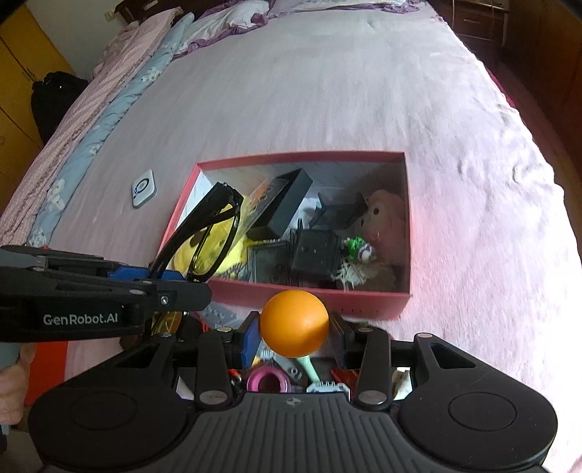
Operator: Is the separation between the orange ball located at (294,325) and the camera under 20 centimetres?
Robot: yes
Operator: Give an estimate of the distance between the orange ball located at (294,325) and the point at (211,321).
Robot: 21.1 centimetres
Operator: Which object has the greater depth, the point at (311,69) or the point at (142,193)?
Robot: the point at (311,69)
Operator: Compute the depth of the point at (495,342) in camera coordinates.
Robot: 23.6 centimetres
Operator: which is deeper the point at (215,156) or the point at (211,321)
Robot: the point at (215,156)
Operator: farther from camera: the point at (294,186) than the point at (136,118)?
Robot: no
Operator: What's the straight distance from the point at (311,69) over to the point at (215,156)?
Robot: 34.9 centimetres
